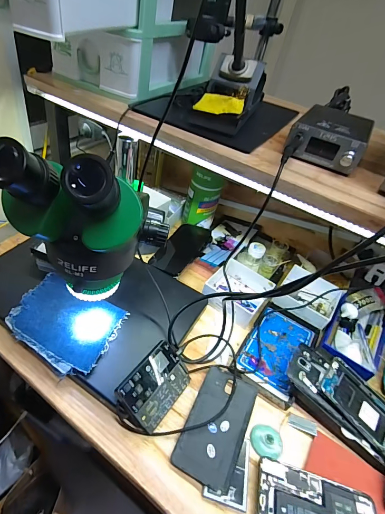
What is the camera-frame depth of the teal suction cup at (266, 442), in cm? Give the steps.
Edges: (266, 424), (266, 457)
Actual size across the line of sight ≈ 4.5 cm
Size in pixels = 457 - 424 = 33 px
Focal length ≈ 300 px
Depth = focal length · actual size / size in pixels = 300 · 4.5 / 33 = 40.9 cm
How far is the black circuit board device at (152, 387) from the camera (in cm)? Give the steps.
Edges: (179, 357), (123, 419)
Actual size across the line of sight ≈ 11.9 cm
Size in pixels = √((179 - 123)² + (419 - 357)²) = 84 px
Depth = focal length · actual size / size in pixels = 300 · 11.9 / 84 = 42.5 cm
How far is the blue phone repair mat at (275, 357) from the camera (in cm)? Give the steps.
Edges: (296, 318), (260, 393)
Actual size across the line of sight ≈ 14.1 cm
Size in pixels = √((296 - 260)² + (393 - 318)²) = 83 px
Depth = focal length · actual size / size in pixels = 300 · 14.1 / 83 = 51.0 cm
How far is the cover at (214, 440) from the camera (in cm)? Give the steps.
Edges: (231, 375), (196, 481)
Actual size across the line of sight ≈ 15.5 cm
Size in pixels = √((231 - 196)² + (481 - 375)²) = 112 px
Depth = focal length · actual size / size in pixels = 300 · 15.5 / 112 = 41.5 cm
